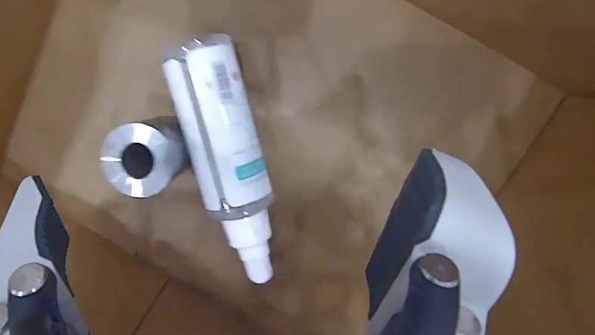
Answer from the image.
Input: Could you tell me whether the small bottle at (204, 78) would fit into a gap 0.09 metres wide? (Y/N)
Output: Y
Input: Tell me how long the small bottle at (204, 78) is, end to end. Tell me briefly.
Output: close to 0.144 metres
